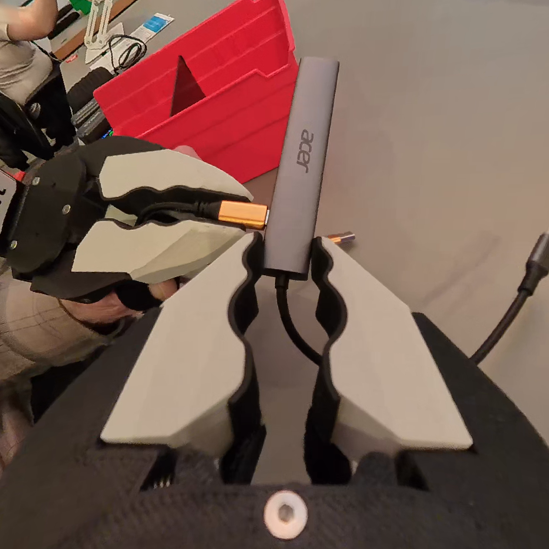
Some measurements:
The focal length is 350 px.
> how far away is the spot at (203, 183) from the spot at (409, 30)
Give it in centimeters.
~40.5 cm
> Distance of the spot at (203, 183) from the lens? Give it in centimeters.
~15.8 cm
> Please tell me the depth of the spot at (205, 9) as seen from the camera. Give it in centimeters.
~88.9 cm
